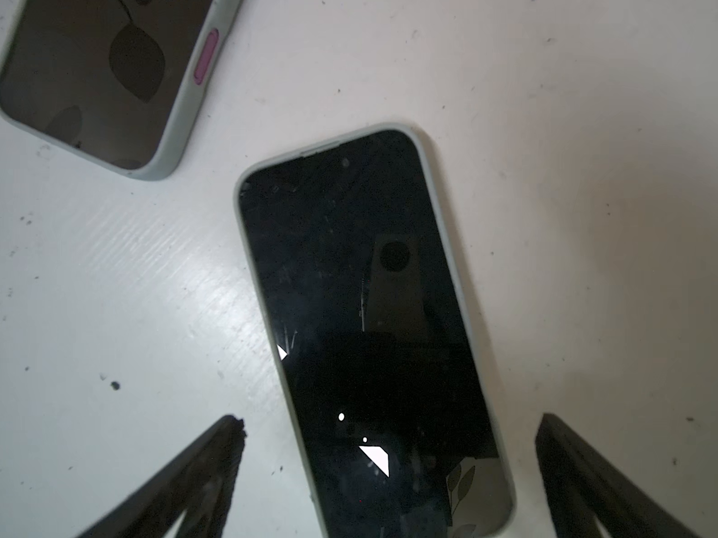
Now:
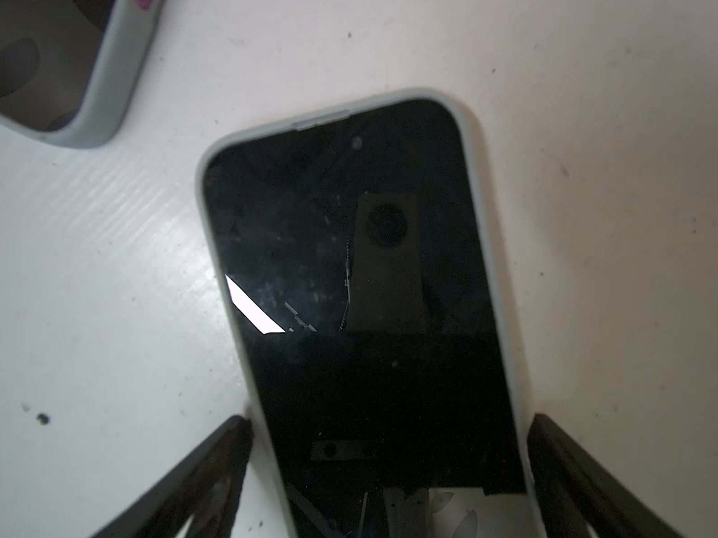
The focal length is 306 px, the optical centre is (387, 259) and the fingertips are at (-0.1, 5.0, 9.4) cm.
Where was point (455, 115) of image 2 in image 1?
[413, 141]
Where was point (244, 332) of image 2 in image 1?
[270, 312]
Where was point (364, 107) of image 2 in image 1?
[349, 138]
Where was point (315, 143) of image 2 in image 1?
[316, 165]
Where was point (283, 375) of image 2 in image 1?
[305, 361]
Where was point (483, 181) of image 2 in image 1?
[442, 186]
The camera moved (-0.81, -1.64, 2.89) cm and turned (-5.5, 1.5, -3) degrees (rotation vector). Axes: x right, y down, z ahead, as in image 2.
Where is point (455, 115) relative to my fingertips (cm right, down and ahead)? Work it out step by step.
Same point in image 1: (413, 141)
Lens distortion: small
With the camera's turn undone = (413, 141) rotated by (5.5, -1.5, 3) degrees = (413, 108)
Shift in x = 413 - 455 = -42 px
Pixels from centre = 413 - 387 = 26 px
Depth = (focal length · move right - pixels from centre · move ahead) / shift = (306 · (-0.81) - 26 · 2.89) / (-42) = (-247.86 - 75.14) / (-42) = -323 / (-42) = 7.7 cm
Right of the camera ≈ 1.7 cm
Down from the camera ≈ -3.4 cm
From the fingertips = (right, down, depth) - fingertips = (1.7, -3.4, 7.7) - (-0.1, 5.0, 9.4) = (1.8, -8.4, -1.7) cm
Would the fingertips close on that exact spot? no
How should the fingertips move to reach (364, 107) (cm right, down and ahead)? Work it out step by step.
Same point in image 1: (349, 138)
Lens distortion: small
With the camera's turn undone = (349, 138) rotated by (5.5, -1.5, 3) degrees = (346, 100)
Shift in x = 346 - 364 = -18 px
Pixels from centre = 346 - 387 = -41 px
Depth = (focal length · move right - pixels from centre · move ahead) / shift = (306 · (-0.81) - (-41) · 2.89) / (-18) = (-247.86 - (-118.49)) / (-18) = -129.37 / (-18) = 7.2 cm
Right of the camera ≈ -0.5 cm
Down from the camera ≈ -3.4 cm
From the fingertips = (right, down, depth) - fingertips = (-0.5, -3.4, 7.2) - (-0.1, 5.0, 9.4) = (-0.4, -8.4, -2.2) cm
Would the fingertips close on that exact spot? no
